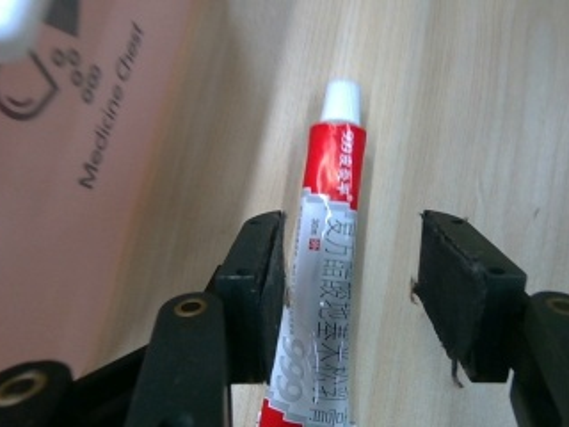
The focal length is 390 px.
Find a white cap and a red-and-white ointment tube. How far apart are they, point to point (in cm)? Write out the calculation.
White cap: at (342, 111), depth ~ 13.7 cm
Red-and-white ointment tube: at (310, 381), depth ~ 12.3 cm
Gap across the image ~ 9.1 cm
Depth gap = 13.7 - 12.3 = 1.4 cm
Straight-line distance = sqrt(gap across the image**2 + depth gap**2) = sqrt(9.1**2 + 1.4**2) = 9.2 cm
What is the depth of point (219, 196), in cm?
14.8
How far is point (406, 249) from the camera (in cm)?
14.2
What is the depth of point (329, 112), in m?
0.138
